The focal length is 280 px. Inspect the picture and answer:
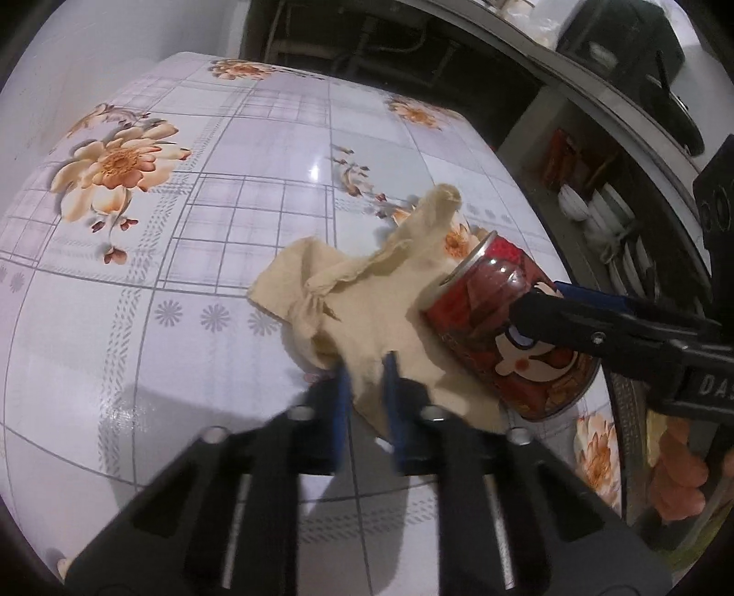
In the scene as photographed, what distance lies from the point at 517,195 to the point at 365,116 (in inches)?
8.72

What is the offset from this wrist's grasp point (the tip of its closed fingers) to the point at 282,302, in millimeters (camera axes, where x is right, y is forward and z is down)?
(-43, 8, -30)

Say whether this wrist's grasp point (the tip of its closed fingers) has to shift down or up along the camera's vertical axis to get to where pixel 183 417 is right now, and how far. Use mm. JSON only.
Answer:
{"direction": "down", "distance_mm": 19}

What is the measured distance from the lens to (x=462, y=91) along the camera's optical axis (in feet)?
3.38

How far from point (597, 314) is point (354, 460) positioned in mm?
118

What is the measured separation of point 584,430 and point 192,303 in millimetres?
292

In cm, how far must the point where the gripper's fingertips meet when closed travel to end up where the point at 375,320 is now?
2.2

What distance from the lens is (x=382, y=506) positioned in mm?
103

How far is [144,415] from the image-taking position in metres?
0.09

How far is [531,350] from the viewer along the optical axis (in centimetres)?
11.1

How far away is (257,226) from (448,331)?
0.12 m

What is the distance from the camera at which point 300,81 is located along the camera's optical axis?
0.31 meters

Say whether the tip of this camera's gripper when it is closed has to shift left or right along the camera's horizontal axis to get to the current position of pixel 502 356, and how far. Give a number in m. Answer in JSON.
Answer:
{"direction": "right", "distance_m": 0.062}

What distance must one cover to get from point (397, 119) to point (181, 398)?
376mm

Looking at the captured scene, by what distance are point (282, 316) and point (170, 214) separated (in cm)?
10.1

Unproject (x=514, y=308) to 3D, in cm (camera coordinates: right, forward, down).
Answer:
(6.1, 10.7, 0.7)

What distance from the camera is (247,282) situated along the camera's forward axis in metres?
0.14

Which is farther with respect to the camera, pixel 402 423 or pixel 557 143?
pixel 557 143

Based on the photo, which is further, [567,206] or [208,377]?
[567,206]

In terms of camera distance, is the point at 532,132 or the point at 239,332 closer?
the point at 239,332

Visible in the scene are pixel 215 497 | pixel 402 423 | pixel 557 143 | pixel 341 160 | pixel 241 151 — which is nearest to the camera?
pixel 215 497

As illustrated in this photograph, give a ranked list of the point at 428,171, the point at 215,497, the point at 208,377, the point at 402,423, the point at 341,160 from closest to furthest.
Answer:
the point at 215,497 → the point at 402,423 → the point at 208,377 → the point at 341,160 → the point at 428,171

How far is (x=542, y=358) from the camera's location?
0.358 ft

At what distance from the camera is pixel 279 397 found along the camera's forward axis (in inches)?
4.57

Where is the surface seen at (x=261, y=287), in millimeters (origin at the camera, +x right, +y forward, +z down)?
(-55, 138, -3)

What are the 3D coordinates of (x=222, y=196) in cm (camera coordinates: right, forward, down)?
(-9.6, 16.1, -6.3)

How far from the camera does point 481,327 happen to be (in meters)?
0.12
